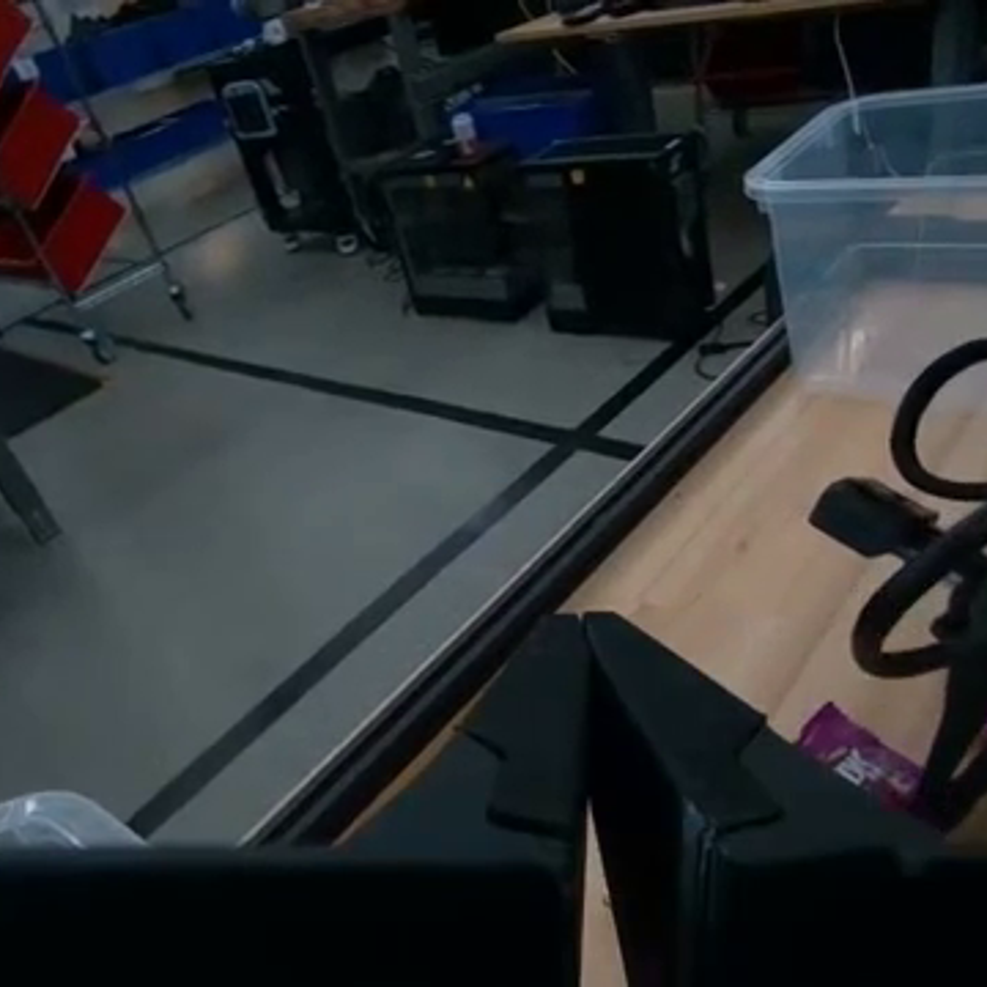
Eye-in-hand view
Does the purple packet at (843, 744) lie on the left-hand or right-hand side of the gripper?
Right.
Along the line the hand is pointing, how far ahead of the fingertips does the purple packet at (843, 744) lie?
216 millimeters.
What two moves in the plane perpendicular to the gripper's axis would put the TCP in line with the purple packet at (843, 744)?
136 millimeters right, 166 millimeters down.
